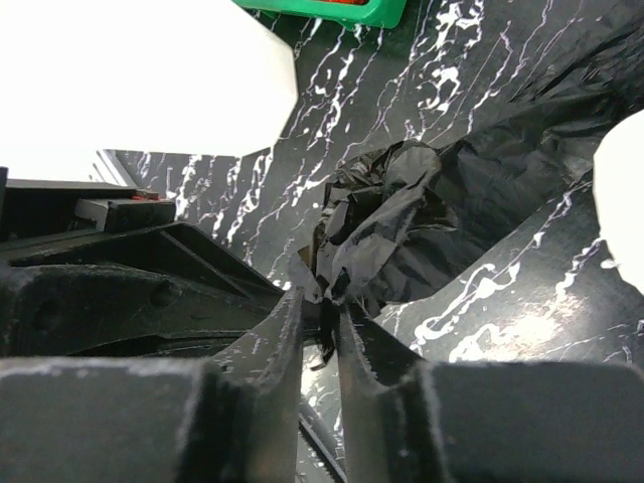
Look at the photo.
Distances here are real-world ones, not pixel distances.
* **line length pixel (618, 191) to pixel (325, 163):** 11.7 inches.
* **distance from camera to pixel (609, 205):** 8.9 inches.
* **pixel (96, 108) depth value:** 12.7 inches.
* **camera depth of pixel (325, 163):** 18.0 inches.
* **distance camera to pixel (528, 322):** 13.2 inches.
* **depth of pixel (358, 94):** 16.8 inches.
